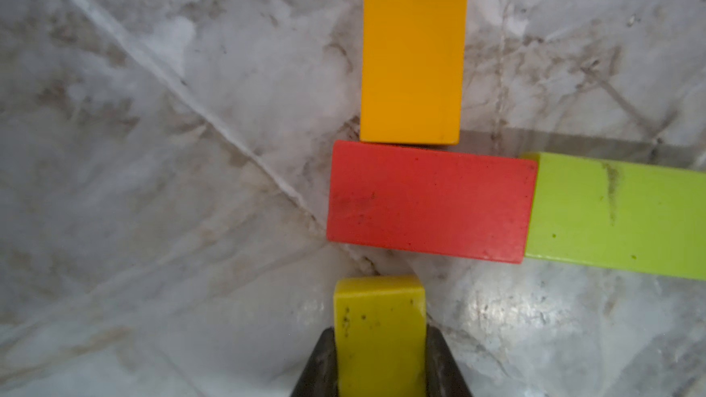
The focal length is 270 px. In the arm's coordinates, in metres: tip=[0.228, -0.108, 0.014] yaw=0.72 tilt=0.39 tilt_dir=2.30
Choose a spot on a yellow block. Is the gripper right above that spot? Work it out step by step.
Yellow block: pixel (380, 326)
Going straight down, the gripper lands at: (382, 343)
Error right in the picture ≈ 0.000 m
Error up in the picture ≈ 0.012 m
Picture right, in the arm's axes = (cos(yaw), sin(yaw)) = (cos(0.72), sin(0.72)) = (0.752, 0.659)
Picture up, in the arm's axes = (-sin(yaw), cos(yaw)) = (-0.659, 0.752)
Move = error right · picture right + error up · picture up = 0.000 · (0.752, 0.659) + 0.012 · (-0.659, 0.752) = (-0.008, 0.009) m
New position = tip + move = (0.228, -0.108) + (-0.008, 0.009) = (0.220, -0.099) m
Distance to move = √((-0.008)² + 0.009²) = 0.012 m
Lined up (within 0.02 m)? 0.012 < 0.02, so yes
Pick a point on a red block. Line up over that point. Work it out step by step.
Red block: pixel (415, 200)
Going straight down, the gripper lands at: (382, 343)
Error right in the picture ≈ 0.011 m
Error up in the picture ≈ 0.047 m
Picture right, in the arm's axes = (cos(yaw), sin(yaw)) = (cos(0.72), sin(0.72)) = (0.752, 0.659)
Picture up, in the arm's axes = (-sin(yaw), cos(yaw)) = (-0.659, 0.752)
Move = error right · picture right + error up · picture up = 0.011 · (0.752, 0.659) + 0.047 · (-0.659, 0.752) = (-0.023, 0.043) m
New position = tip + move = (0.228, -0.108) + (-0.023, 0.043) = (0.205, -0.065) m
Distance to move = √((-0.023)² + 0.043²) = 0.049 m
Lined up before moving (within 0.02 m)? 0.049 ≥ 0.02, so no
